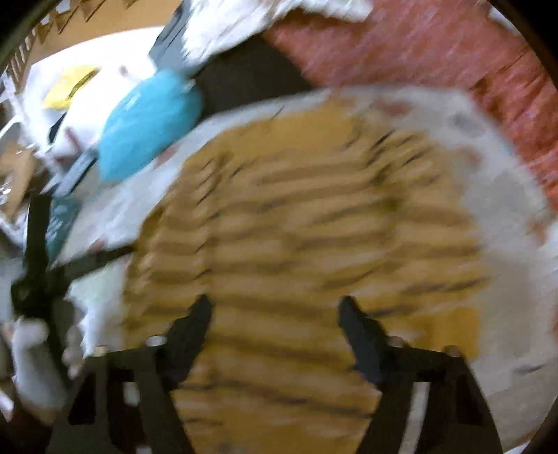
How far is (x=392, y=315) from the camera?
139mm

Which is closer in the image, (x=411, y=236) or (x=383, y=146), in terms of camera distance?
(x=411, y=236)

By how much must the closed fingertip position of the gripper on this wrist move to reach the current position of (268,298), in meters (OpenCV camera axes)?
(-0.008, 0.015, 0.058)

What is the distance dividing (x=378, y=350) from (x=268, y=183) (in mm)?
223

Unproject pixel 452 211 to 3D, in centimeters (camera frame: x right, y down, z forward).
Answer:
(17.3, -2.8, 15.7)

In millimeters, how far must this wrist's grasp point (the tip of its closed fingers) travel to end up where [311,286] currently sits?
58

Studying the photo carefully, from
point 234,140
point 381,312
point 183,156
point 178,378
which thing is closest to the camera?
point 178,378

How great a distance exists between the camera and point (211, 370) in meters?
0.165

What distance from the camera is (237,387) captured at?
0.499ft

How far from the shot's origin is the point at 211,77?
464 millimetres

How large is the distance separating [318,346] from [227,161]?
10.86 inches

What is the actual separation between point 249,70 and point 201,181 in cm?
38.9

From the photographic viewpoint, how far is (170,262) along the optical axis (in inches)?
9.11

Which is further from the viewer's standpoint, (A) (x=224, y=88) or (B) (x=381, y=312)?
(A) (x=224, y=88)

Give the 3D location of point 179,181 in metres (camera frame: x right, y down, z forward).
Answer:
(-0.158, -0.096, 0.316)

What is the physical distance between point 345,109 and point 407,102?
0.523 feet

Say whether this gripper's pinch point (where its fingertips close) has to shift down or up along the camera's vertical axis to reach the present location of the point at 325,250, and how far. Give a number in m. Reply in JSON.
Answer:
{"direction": "up", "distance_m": 0.027}

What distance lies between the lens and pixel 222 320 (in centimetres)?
19.0

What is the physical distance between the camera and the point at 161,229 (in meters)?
0.256

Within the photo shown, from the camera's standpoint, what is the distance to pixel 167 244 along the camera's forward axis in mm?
245

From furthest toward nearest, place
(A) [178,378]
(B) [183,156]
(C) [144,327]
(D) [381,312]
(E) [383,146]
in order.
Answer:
(B) [183,156]
(E) [383,146]
(C) [144,327]
(D) [381,312]
(A) [178,378]

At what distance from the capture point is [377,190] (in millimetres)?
211

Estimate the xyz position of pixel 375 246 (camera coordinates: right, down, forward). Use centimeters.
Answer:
(8.9, 0.6, 17.8)

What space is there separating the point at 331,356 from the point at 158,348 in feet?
0.410

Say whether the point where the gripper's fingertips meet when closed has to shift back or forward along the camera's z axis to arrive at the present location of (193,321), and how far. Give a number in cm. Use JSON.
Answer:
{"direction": "back", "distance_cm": 3.7}

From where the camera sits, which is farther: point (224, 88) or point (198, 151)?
point (224, 88)

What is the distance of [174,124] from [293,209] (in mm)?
465
